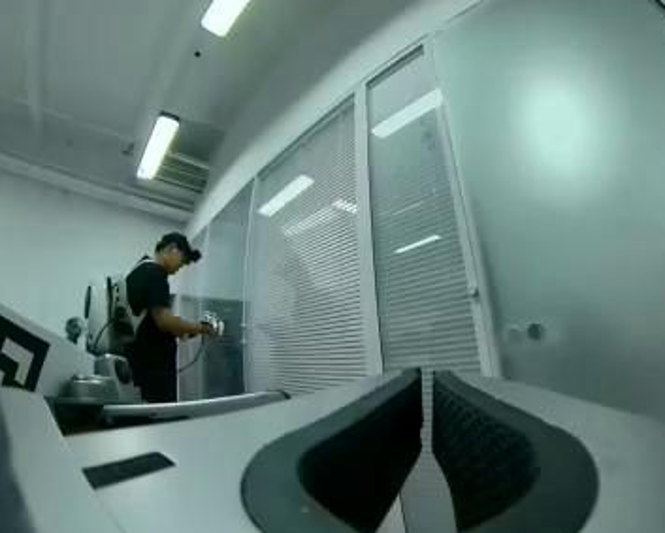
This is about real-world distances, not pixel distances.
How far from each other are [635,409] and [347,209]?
3.913 ft

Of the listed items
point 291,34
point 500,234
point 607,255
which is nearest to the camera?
point 607,255

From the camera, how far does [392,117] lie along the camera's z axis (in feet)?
3.545

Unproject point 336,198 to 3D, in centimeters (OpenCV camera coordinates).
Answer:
(1.0, -31.1, 131.3)

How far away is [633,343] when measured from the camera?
389 mm

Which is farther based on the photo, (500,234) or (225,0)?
(225,0)

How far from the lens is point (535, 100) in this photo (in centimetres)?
59.7

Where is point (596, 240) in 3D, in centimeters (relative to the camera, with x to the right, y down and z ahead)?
(60.1, -4.4, 47.1)

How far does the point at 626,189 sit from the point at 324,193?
4.032 ft

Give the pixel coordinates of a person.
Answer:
(162, 321)

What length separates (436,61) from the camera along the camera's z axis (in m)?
0.914

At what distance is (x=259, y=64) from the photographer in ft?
8.043

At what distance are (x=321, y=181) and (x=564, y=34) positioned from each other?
1232 millimetres

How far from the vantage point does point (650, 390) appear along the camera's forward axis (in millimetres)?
347

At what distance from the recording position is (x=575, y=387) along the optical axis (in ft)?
1.590

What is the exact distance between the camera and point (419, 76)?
99.3 centimetres

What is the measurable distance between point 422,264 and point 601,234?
533 mm

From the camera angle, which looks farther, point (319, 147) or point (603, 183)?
point (319, 147)
